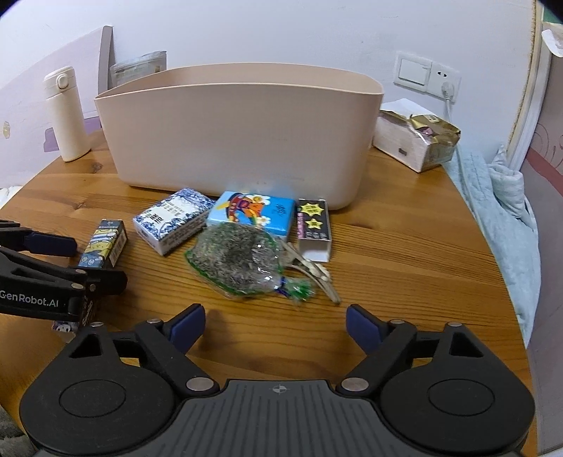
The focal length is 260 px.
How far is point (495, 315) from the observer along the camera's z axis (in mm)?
165

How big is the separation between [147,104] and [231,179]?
10.5 centimetres

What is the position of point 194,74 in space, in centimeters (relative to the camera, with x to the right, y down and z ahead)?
(-13.3, -26.9, 32.8)

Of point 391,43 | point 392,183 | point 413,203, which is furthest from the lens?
point 391,43

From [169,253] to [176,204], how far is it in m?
0.04

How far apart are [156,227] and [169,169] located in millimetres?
75

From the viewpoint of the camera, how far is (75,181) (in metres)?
0.30

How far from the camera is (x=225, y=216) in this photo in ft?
0.67

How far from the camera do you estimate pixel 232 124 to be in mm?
187

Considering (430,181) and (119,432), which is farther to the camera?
(430,181)

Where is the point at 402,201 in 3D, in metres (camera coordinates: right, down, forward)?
(0.141, -0.053, 0.275)

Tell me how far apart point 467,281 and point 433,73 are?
558 mm

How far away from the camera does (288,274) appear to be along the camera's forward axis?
0.19 m

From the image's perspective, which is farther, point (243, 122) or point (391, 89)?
point (391, 89)

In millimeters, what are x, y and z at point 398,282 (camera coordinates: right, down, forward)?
(94, 27, 192)

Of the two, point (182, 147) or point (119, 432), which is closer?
point (119, 432)

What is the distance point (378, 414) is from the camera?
0.05 m

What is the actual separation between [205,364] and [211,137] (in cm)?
17.1

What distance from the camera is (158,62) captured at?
1.312ft

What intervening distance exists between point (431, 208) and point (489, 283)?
0.12 metres

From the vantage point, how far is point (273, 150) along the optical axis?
0.659ft

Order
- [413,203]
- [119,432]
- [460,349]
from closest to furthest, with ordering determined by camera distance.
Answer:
[119,432] → [460,349] → [413,203]

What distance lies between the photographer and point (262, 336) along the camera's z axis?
6.23 inches
